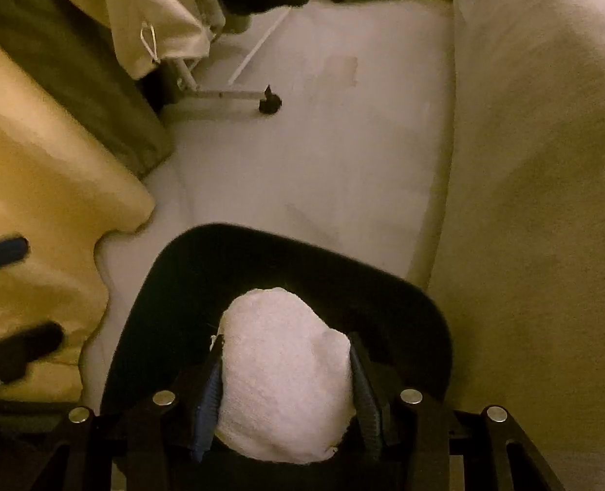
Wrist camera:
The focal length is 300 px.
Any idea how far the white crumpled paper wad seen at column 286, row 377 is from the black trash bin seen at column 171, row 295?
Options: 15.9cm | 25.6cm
15.9cm
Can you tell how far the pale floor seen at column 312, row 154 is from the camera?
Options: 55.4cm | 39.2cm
55.4cm
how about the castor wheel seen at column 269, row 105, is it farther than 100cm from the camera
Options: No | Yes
No
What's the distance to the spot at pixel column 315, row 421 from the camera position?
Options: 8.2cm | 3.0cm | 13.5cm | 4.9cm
8.2cm
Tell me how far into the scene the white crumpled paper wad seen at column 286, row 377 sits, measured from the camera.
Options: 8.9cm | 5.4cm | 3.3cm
8.9cm
